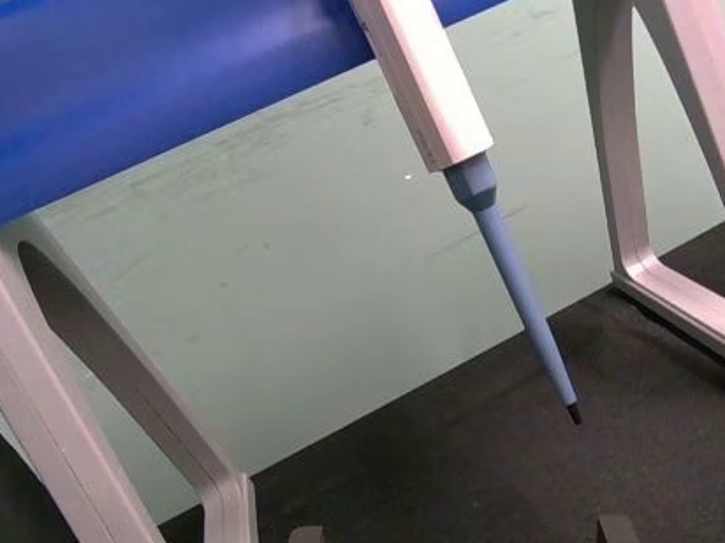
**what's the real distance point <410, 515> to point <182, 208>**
41.7 cm.

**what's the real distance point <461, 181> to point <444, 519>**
17.4 cm.

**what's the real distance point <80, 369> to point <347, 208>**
29.7 cm.

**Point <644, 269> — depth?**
40.9 cm.

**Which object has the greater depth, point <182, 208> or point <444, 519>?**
Point <182, 208>.

